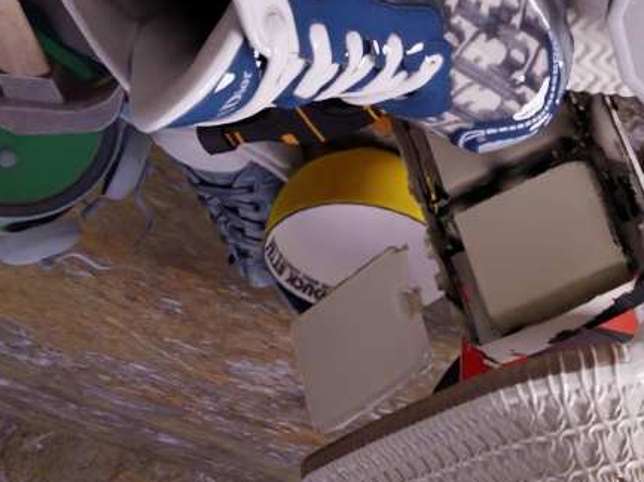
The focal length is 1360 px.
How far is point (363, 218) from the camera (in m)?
0.78
